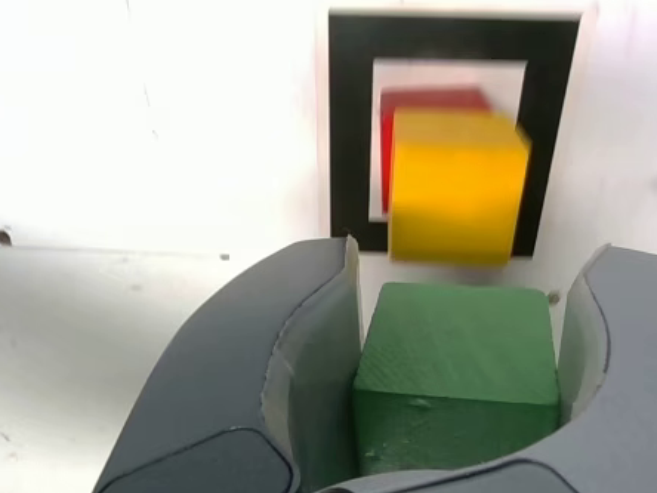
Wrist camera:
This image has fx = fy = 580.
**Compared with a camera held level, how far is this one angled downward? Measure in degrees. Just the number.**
62

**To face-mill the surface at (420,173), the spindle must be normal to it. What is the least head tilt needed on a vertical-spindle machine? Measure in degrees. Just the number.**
5

